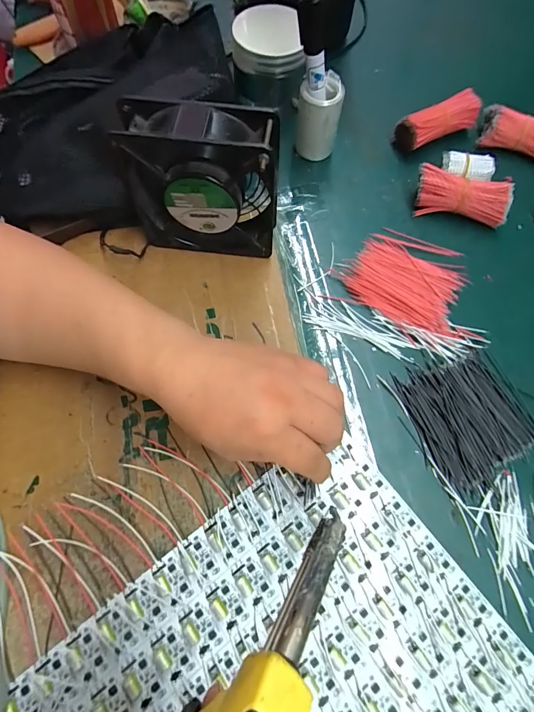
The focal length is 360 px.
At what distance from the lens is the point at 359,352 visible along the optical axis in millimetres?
321

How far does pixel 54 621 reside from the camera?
248mm

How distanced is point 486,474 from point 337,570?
13.7 centimetres

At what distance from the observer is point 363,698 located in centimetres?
23.2

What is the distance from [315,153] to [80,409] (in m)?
0.349

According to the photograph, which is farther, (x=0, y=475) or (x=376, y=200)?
(x=376, y=200)

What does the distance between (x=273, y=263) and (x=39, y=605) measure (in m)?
0.325

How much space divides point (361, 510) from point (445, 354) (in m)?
0.152

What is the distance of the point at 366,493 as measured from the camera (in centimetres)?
27.7

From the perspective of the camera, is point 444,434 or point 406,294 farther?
point 406,294

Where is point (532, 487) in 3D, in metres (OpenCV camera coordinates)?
(0.208, 0.103, 0.281)

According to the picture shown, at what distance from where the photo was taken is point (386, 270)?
1.113 feet

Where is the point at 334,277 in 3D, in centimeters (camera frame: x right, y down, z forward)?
(6.5, -7.6, 34.6)

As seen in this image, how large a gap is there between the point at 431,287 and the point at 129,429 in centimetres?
29.5

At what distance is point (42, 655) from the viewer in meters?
0.241

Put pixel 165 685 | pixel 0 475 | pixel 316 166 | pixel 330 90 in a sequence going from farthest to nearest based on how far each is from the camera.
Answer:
pixel 316 166, pixel 330 90, pixel 0 475, pixel 165 685

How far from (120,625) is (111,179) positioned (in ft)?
1.172

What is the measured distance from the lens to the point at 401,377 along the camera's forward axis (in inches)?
12.24

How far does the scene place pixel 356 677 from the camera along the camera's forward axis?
237mm

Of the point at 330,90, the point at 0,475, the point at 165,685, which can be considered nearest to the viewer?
the point at 165,685

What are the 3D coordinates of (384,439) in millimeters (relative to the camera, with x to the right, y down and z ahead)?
(96, 69, 295)

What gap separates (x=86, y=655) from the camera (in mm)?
240

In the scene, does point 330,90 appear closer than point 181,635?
No
